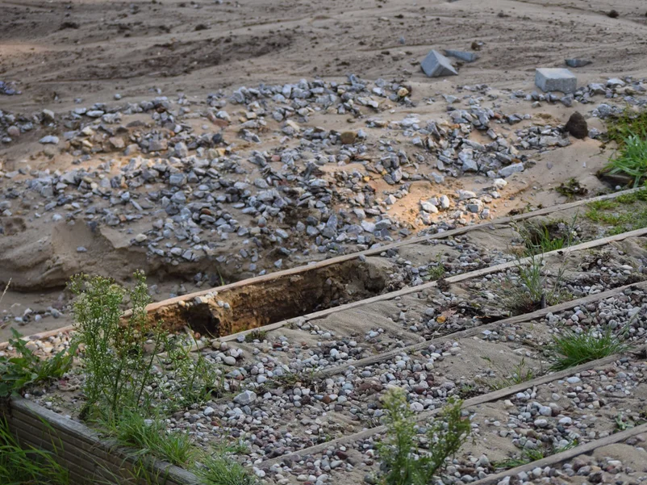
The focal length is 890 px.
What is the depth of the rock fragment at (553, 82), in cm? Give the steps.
Opposite edges: (534, 79), (577, 81)
Real span ≈ 37.0 cm
Span in the image = √((577 − 534)² + (81 − 79)²) = 43 px
Distance = focal length × real span ÷ span in the image = 890 × 37.0 ÷ 43 = 765.8 cm
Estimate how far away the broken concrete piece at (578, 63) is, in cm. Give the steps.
Opposite edges: (564, 62), (592, 62)
Real span ≈ 26.4 cm
Span in the image = 592 − 564 = 28 px
Distance = focal length × real span ÷ span in the image = 890 × 26.4 ÷ 28 = 839.1 cm
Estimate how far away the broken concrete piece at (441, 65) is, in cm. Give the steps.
Opposite edges: (421, 67), (454, 67)
Real span ≈ 31.2 cm
Span in the image = 454 − 421 = 33 px
Distance = focal length × real span ÷ span in the image = 890 × 31.2 ÷ 33 = 841.5 cm
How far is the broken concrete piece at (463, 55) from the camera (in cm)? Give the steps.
Opposite edges: (445, 54), (478, 57)
Real span ≈ 32.7 cm
Span in the image = √((478 − 445)² + (57 − 54)²) = 33 px
Distance = focal length × real span ÷ span in the image = 890 × 32.7 ÷ 33 = 881.9 cm
